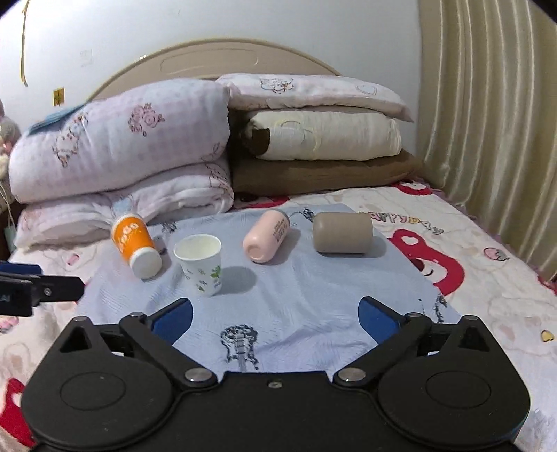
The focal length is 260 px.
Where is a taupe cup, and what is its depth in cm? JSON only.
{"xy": [342, 232], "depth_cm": 45.0}
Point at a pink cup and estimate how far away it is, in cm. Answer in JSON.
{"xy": [266, 235], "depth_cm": 45.0}
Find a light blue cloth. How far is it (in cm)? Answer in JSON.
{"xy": [299, 299], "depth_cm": 39.3}
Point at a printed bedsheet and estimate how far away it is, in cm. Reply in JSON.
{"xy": [487, 277], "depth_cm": 43.2}
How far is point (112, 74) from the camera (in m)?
0.786
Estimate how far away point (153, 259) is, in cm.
42.3
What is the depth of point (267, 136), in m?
0.645
